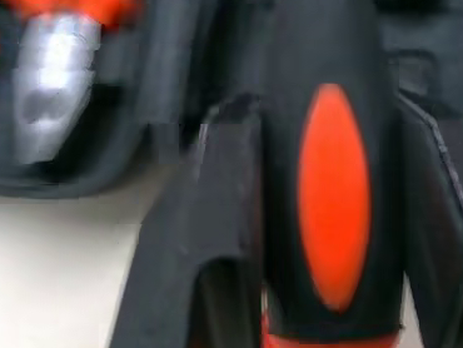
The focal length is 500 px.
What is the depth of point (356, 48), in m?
0.081
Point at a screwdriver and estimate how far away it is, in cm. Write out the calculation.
Position in the image: (330, 180)
Endpoints: (263, 113), (397, 111)
Span in pixels = sqrt((397 - 263)**2 + (113 - 111)**2) = 134 px
Physical span ~ 2.1 cm
Depth = focal length * physical span / span in pixels = 500 * 2.1 / 134 = 7.8 cm
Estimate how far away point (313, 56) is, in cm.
7.9
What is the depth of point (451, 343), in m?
0.063
